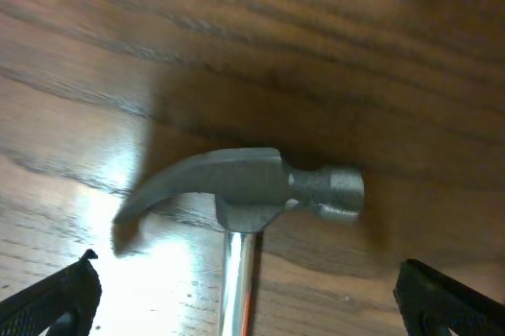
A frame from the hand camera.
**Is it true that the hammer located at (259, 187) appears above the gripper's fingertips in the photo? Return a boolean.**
True

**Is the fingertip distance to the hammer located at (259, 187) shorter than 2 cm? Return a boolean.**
False

